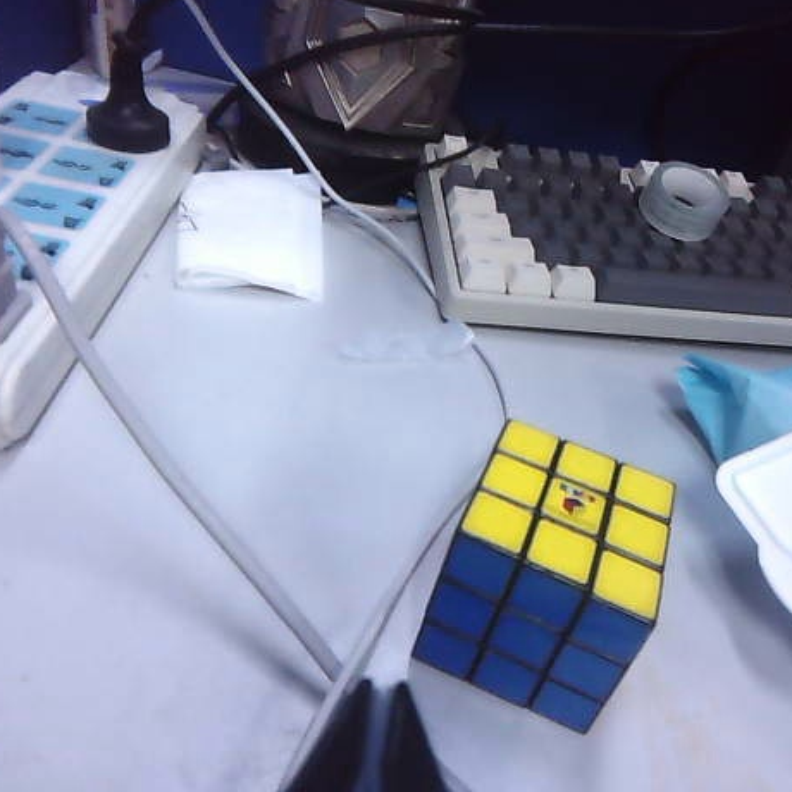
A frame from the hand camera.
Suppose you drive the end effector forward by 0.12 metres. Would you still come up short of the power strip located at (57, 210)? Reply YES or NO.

YES

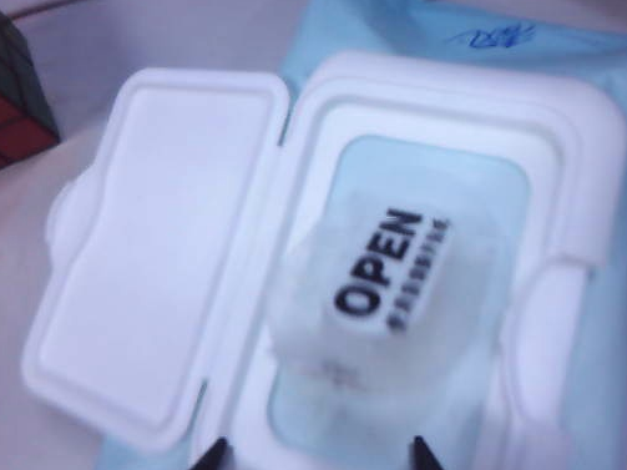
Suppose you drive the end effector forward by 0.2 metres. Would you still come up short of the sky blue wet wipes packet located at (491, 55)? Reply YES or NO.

NO

